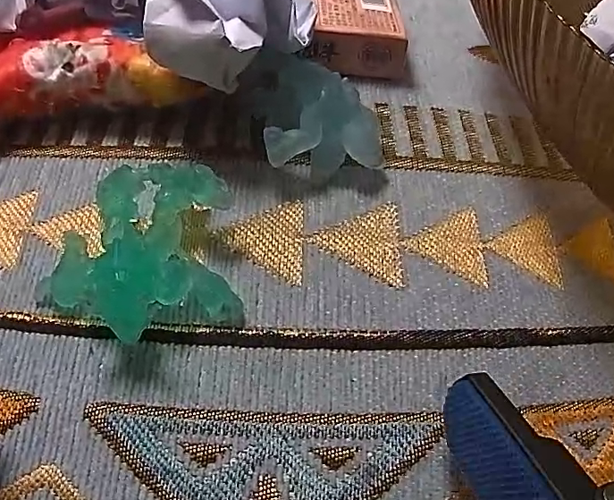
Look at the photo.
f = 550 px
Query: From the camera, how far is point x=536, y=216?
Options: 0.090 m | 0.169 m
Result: 0.169 m
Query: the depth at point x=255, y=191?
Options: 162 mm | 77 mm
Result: 162 mm
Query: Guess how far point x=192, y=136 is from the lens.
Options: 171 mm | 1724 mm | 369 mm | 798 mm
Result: 171 mm
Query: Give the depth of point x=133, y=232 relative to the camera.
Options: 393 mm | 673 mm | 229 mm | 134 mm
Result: 134 mm
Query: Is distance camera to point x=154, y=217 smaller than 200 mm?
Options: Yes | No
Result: Yes
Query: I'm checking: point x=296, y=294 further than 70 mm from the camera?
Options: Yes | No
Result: Yes
